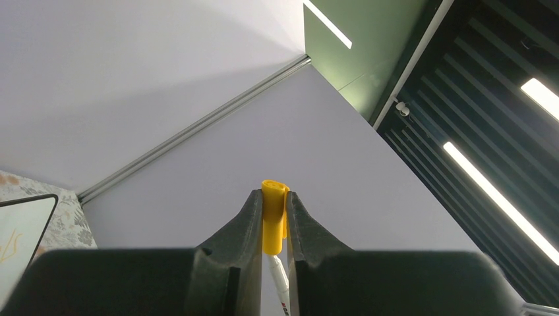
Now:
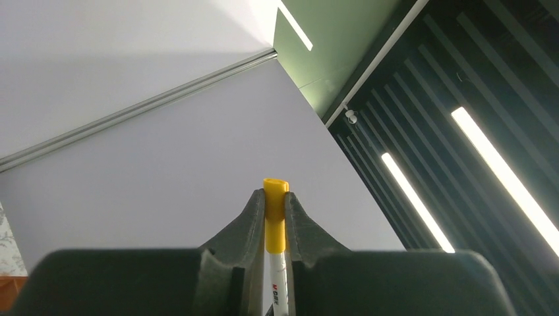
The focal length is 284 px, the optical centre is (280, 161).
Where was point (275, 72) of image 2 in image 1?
[311, 77]
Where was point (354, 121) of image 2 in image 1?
[406, 113]
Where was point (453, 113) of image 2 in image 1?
[523, 86]
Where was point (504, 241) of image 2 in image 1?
out of view
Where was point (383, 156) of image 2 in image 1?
[445, 145]
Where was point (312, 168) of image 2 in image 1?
[360, 167]
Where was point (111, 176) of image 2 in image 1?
[172, 195]
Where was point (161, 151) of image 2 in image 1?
[213, 167]
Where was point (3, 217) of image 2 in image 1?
[92, 239]
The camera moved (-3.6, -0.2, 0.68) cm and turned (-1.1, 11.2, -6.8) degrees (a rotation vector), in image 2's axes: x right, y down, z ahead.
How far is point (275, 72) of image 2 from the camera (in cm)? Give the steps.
In image 1: (311, 77)
Lens distortion: small
Corrected for the turn = (311, 77) rotated by (1.1, -11.2, 6.8) degrees = (266, 72)
Parallax in x = 266 − 275 = -9 px, too small to triangulate
Depth by eye ≈ 106.6 cm
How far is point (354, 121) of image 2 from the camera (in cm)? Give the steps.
In image 1: (406, 113)
Lens distortion: small
Corrected for the turn = (406, 113) rotated by (1.1, -11.2, 6.8) degrees = (349, 122)
Parallax in x = 349 − 354 = -5 px, too small to triangulate
Depth by eye ≈ 284.9 cm
